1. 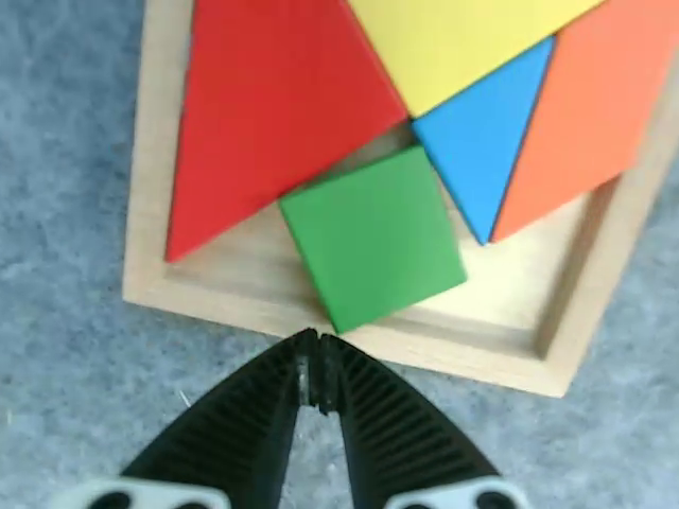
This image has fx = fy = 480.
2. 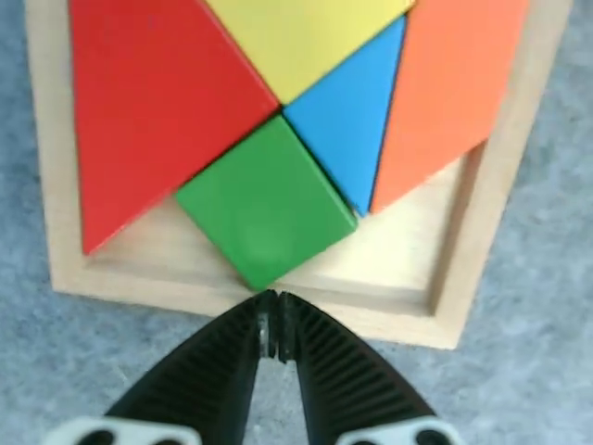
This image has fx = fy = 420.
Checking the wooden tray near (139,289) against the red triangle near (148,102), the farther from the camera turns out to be the wooden tray.
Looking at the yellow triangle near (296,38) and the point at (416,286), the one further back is the point at (416,286).
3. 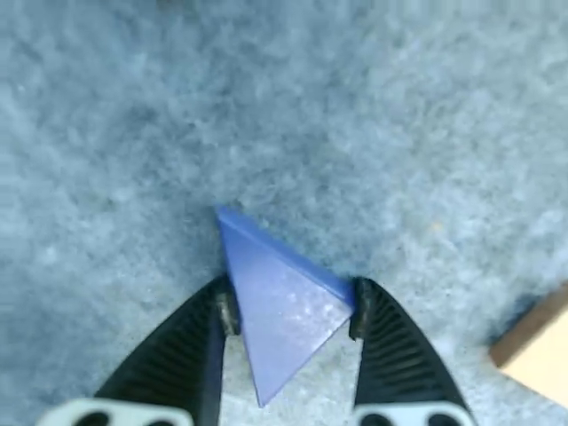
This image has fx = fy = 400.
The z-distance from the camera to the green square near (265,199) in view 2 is 0.11 m.
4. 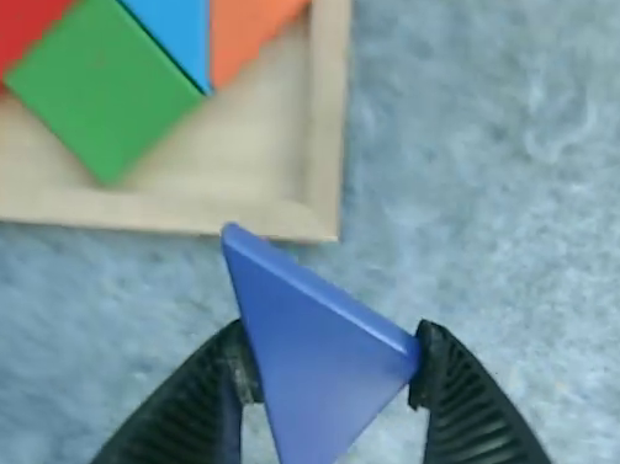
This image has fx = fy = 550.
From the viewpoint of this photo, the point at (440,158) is 0.15 m away.
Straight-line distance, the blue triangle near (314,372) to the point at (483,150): 0.08 m.
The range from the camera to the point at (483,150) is 0.15 m.
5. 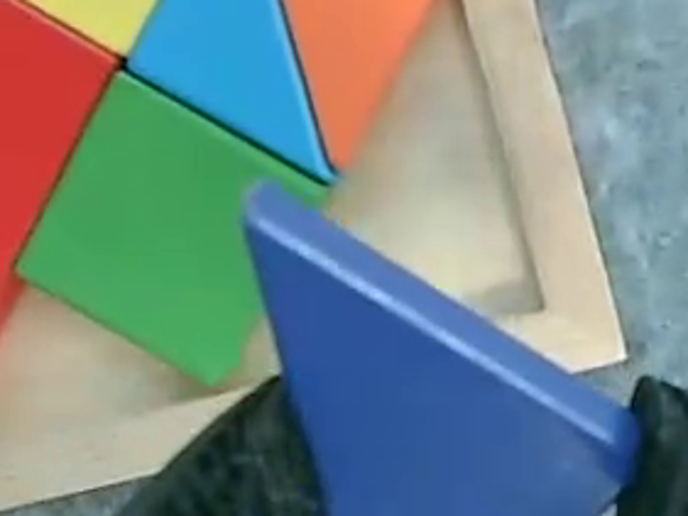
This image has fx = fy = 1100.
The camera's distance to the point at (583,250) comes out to 0.16 m.
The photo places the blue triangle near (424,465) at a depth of 0.12 m.
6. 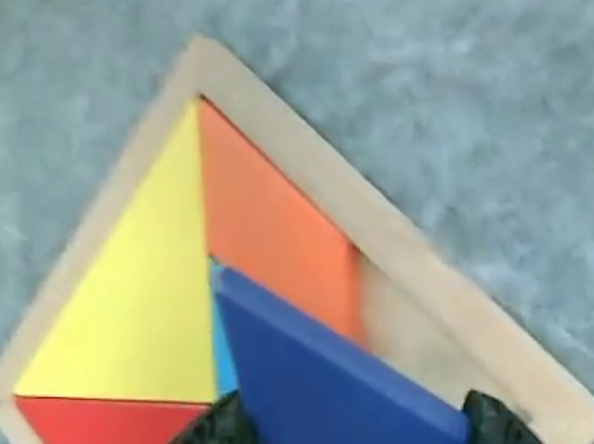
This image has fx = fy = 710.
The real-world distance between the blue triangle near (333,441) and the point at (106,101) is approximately 0.12 m.
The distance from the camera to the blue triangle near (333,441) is 0.11 m.
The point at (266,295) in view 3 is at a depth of 0.11 m.
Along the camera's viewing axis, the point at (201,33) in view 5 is 0.16 m out.
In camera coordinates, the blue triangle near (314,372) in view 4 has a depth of 0.11 m.
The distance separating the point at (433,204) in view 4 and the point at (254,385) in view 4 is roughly 0.07 m.
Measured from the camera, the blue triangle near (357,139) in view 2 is 0.10 m away.
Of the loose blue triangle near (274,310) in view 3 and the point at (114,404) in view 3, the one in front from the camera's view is the point at (114,404) in view 3.
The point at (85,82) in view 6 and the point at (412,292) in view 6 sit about 0.11 m from each other.
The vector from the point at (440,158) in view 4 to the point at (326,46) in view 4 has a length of 0.04 m.
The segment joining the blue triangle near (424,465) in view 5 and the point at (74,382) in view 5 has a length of 0.08 m.
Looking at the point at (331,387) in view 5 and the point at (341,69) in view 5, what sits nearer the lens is the point at (331,387) in view 5.
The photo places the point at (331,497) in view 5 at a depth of 0.12 m.
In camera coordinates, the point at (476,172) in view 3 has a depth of 0.11 m.
